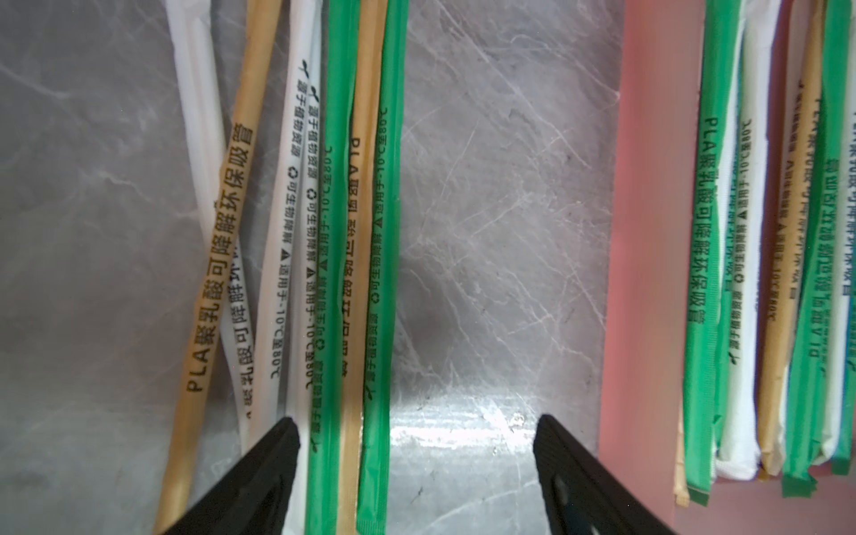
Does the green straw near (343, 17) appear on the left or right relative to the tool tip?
Left.
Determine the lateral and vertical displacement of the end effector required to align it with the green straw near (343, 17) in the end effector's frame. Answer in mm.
31 mm to the left, 116 mm up.
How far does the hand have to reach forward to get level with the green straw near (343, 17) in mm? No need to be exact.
88 mm.
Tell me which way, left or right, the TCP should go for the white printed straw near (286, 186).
Left.
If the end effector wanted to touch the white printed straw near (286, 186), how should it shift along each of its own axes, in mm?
50 mm to the left, 61 mm up, 51 mm forward.
